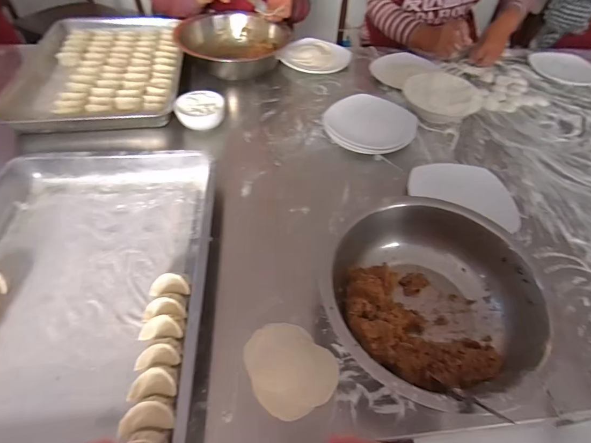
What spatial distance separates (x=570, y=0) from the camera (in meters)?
1.204

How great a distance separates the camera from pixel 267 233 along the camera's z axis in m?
0.585

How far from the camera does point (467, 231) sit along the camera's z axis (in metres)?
0.496

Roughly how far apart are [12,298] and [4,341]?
2.40 inches

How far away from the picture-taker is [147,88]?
81.5 cm

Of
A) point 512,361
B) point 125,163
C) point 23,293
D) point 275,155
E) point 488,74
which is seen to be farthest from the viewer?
point 488,74

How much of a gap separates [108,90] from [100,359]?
0.622m

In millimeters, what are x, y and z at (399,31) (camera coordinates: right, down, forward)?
(315, -573, 1022)

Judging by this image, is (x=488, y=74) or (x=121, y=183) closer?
(x=121, y=183)

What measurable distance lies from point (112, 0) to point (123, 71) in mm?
1496

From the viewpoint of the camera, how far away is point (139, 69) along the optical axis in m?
0.867

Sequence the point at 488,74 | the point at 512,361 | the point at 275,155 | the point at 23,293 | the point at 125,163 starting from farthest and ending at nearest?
the point at 488,74
the point at 275,155
the point at 125,163
the point at 23,293
the point at 512,361

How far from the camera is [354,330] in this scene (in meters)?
0.426

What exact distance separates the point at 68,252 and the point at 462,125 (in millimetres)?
832

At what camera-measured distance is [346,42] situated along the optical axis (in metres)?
1.425

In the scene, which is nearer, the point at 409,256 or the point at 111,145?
the point at 409,256

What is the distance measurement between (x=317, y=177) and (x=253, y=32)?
57.6cm

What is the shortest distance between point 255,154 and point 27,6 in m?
2.269

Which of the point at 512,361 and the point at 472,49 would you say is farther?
the point at 472,49

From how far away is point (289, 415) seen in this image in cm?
39.8

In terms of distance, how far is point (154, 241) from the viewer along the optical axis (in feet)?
1.800

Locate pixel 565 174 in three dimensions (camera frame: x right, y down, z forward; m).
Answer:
(0.557, -0.098, 0.684)

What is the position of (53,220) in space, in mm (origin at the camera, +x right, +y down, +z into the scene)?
(-384, -1, 567)
